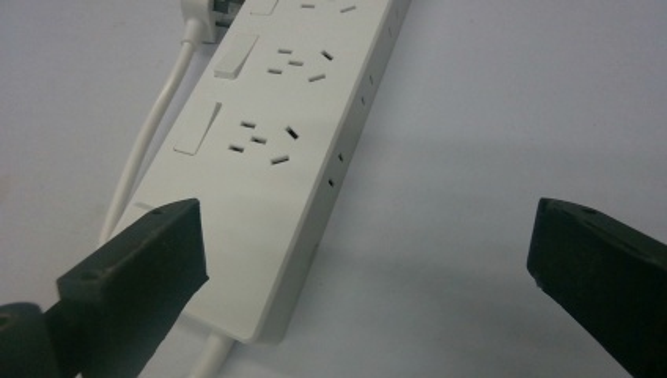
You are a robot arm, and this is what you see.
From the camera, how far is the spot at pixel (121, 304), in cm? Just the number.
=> 6.1
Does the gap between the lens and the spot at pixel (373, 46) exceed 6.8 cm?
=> yes
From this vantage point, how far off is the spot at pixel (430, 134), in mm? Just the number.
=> 160
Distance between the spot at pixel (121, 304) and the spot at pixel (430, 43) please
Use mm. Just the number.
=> 178
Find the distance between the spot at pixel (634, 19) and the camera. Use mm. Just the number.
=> 157
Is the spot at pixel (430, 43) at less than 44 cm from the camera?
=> yes
